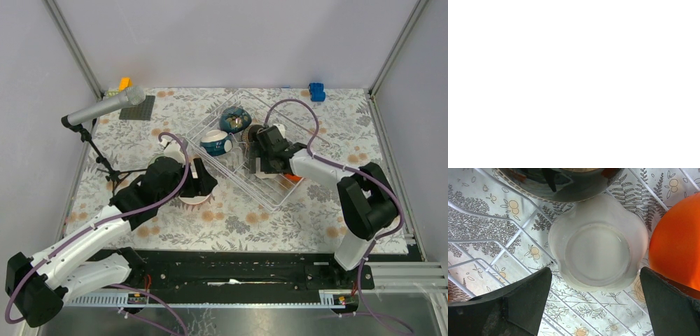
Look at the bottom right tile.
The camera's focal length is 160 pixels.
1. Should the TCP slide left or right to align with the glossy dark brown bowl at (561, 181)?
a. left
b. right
a. left
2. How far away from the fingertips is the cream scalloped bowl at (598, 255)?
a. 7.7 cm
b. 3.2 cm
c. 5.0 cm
b. 3.2 cm
